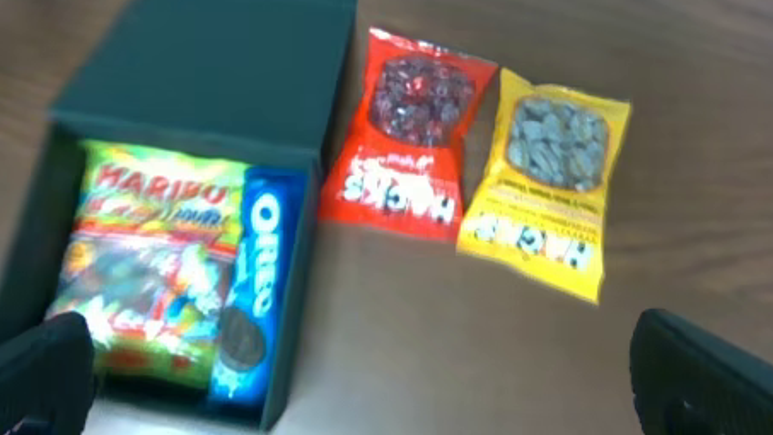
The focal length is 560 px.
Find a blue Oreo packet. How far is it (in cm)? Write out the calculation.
Pixel: (273, 197)
Endpoints: (235, 405), (278, 170)
Size in pixels = √((278 − 235)² + (405 − 170)²) = 239 px
Actual size ≈ 16.5 cm
Depth = focal length × actual size ÷ size in pixels = 560 × 16.5 ÷ 239 = 38.7 cm
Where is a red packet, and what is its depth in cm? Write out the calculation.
Pixel: (389, 190)
Endpoints: (385, 227), (436, 44)
Size in pixels = √((436 − 385)² + (227 − 44)²) = 190 px
Actual size ≈ 15.8 cm
Depth = focal length × actual size ÷ size in pixels = 560 × 15.8 ÷ 190 = 46.6 cm
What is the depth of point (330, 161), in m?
0.465
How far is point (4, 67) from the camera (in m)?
0.493
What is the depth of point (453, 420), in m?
0.408
